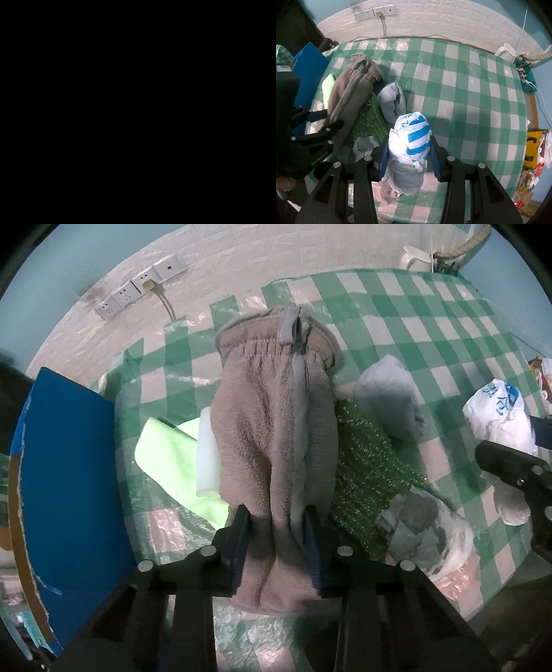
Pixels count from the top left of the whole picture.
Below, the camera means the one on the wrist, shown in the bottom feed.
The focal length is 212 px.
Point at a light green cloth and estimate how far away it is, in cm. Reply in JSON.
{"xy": [165, 459], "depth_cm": 15.7}
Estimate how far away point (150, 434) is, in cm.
15.9
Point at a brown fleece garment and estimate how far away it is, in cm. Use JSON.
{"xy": [272, 430], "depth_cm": 11.7}
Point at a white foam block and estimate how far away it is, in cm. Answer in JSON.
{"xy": [206, 459], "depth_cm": 15.2}
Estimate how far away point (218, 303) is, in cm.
18.0
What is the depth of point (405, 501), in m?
0.113
